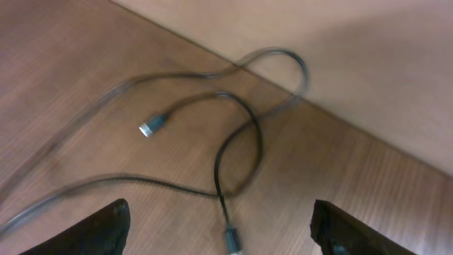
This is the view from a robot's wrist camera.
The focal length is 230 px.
The small plug at (151, 126) is at a depth of 8.6 inches.
The arm's lateral step to align the jaws with the small plug at (151, 126) is 2.7 inches left.
